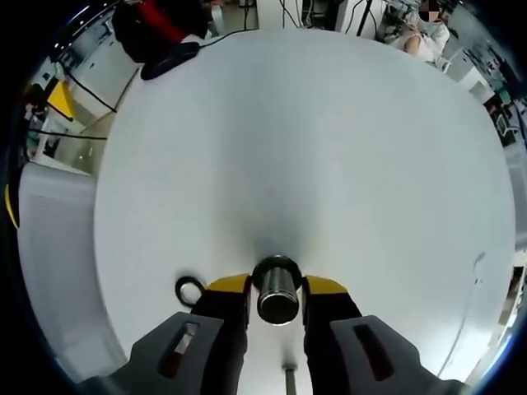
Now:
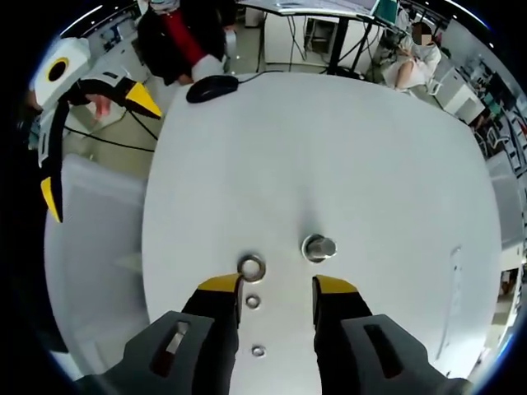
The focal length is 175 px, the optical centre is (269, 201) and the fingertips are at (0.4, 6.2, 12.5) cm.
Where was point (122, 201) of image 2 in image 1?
[75, 203]
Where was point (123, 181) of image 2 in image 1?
[75, 183]
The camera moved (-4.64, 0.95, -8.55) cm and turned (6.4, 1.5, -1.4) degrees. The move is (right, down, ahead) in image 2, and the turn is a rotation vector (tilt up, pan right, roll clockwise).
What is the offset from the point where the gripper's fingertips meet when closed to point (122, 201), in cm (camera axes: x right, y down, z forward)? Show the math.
Same point in image 1: (75, 203)
Lens distortion: too large to triangulate
Estimated depth ~ 20.8 cm
Right of the camera ~ -23.8 cm
Down from the camera ~ 0.0 cm
From the fingertips = (right, down, depth) - fingertips = (-23.8, 0.0, 20.8) - (0.4, 6.2, 12.5) = (-24.2, -6.2, 8.3) cm
Between the fingers? no
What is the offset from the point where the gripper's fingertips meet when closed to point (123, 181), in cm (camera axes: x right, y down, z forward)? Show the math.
Same point in image 1: (75, 183)
Lens distortion: too large to triangulate
Estimated depth ~ 20.6 cm
Right of the camera ~ -23.5 cm
Down from the camera ~ -3.1 cm
From the fingertips = (right, down, depth) - fingertips = (-23.5, -3.1, 20.6) - (0.4, 6.2, 12.5) = (-23.9, -9.3, 8.1) cm
Between the fingers? no
